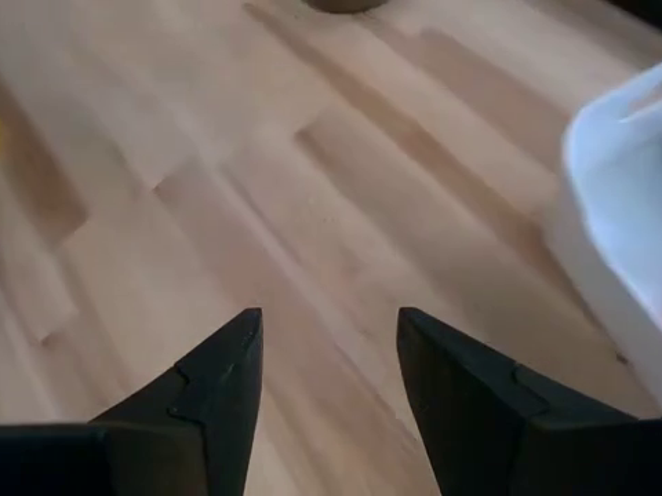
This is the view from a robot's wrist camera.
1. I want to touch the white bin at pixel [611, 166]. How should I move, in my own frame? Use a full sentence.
The end effector reaches the white bin with its fingertips after moving 5.9 inches to the right, 0.6 inches up and 5.1 inches forward.
